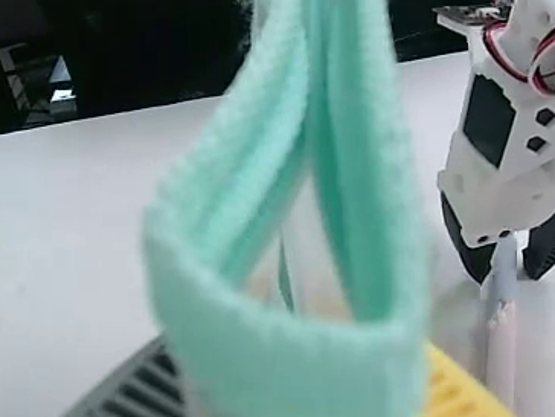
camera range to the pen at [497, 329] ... 0.33 m
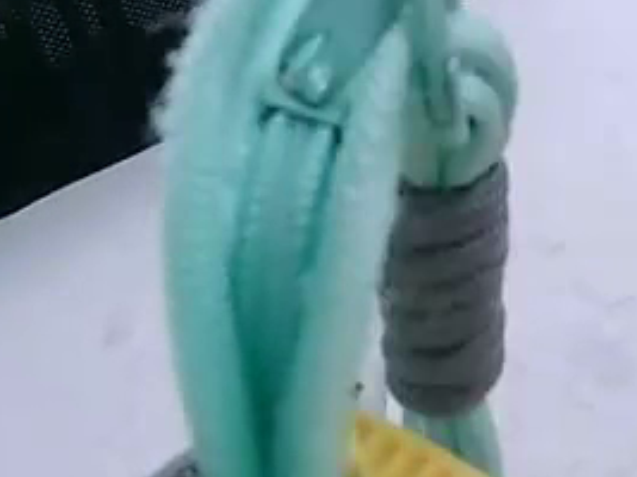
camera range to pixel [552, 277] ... 0.38 m
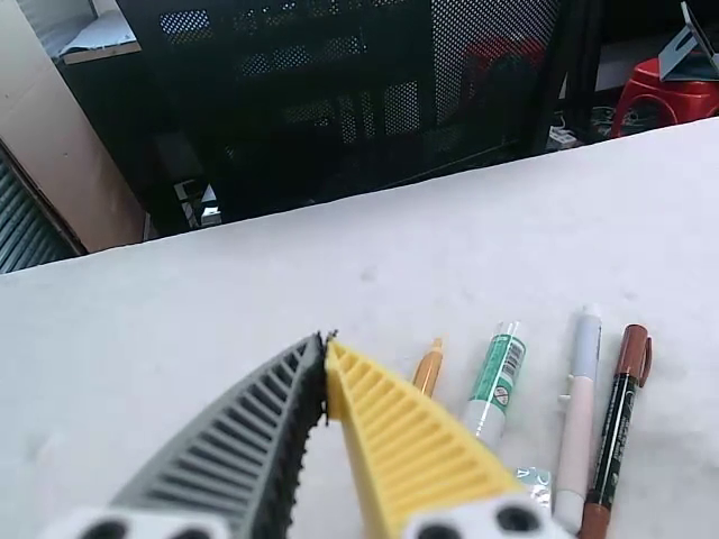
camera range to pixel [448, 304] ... 0.33 m
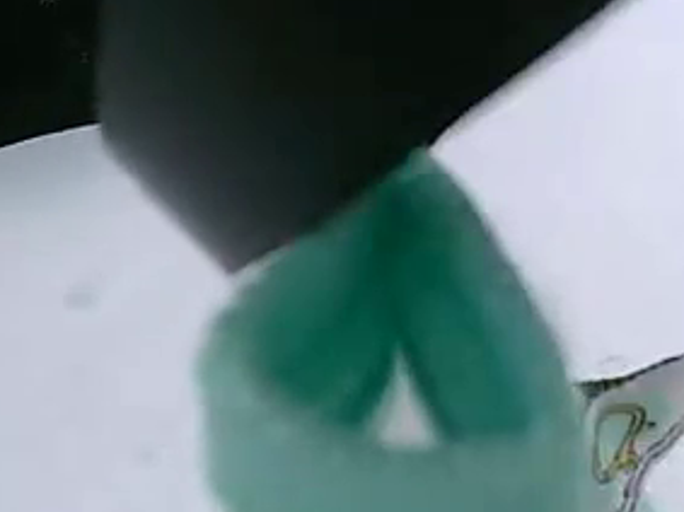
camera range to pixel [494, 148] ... 0.47 m
